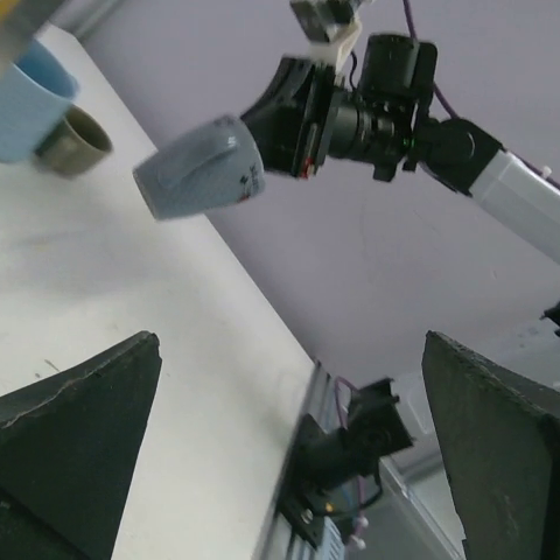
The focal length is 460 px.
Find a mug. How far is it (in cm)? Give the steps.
Location: (210, 169)
Opposite edges: (143, 196), (257, 148)
Size in pixels = sqrt((257 - 143)^2 + (196 - 148)^2) = 124 px
Real size ≈ 9.1 cm
Depth = focal length * real size / size in pixels = 460 * 9.1 / 124 = 33.8 cm
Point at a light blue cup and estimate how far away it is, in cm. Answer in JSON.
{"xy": [26, 105], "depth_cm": 38.8}
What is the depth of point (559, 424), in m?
0.076
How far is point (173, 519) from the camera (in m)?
0.348
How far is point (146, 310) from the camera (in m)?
0.478
